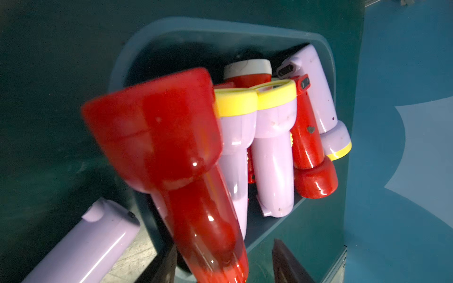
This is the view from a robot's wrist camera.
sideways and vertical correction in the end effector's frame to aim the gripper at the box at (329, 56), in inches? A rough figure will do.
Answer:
Aligning the claw with the box at (329, 56) in gripper coordinates takes 5 inches right and 4 inches up.
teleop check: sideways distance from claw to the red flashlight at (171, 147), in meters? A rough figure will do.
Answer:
0.02 meters left to line up with the red flashlight at (171, 147).
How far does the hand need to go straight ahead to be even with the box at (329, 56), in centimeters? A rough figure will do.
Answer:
14 centimeters or so.
